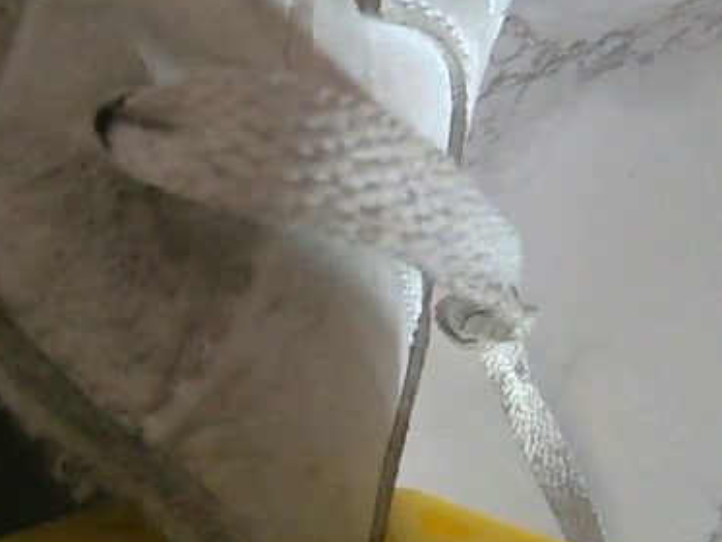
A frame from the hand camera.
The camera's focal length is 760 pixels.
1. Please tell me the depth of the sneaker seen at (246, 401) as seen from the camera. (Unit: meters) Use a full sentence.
Seen from the camera, the sneaker seen at (246, 401) lies at a depth of 0.051m.
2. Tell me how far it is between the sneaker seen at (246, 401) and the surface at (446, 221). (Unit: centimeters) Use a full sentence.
The actual distance between the sneaker seen at (246, 401) and the surface at (446, 221) is close to 1.8cm.
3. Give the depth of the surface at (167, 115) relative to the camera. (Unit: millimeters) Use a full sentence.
The z-distance from the camera to the surface at (167, 115) is 41mm.
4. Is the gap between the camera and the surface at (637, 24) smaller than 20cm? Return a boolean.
True
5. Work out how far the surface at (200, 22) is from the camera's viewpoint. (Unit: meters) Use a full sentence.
The distance from the camera to the surface at (200, 22) is 0.044m.
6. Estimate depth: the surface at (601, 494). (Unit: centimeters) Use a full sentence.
Relative to the camera, the surface at (601, 494) sits at a depth of 15.2cm.
